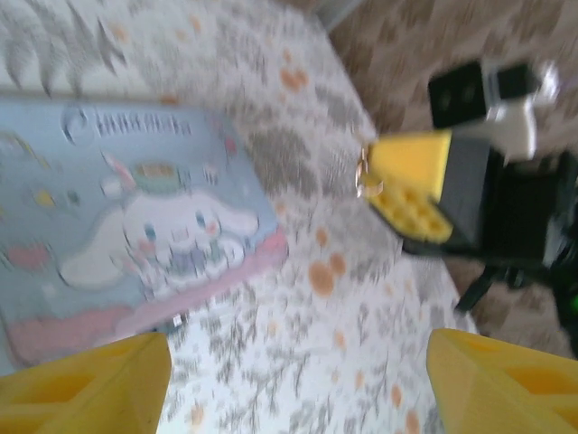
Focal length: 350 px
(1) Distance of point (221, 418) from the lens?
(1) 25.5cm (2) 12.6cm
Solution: 1
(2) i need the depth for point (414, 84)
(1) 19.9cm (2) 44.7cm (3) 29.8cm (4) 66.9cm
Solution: 4
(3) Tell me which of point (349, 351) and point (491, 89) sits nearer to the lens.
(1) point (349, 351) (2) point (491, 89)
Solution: 2
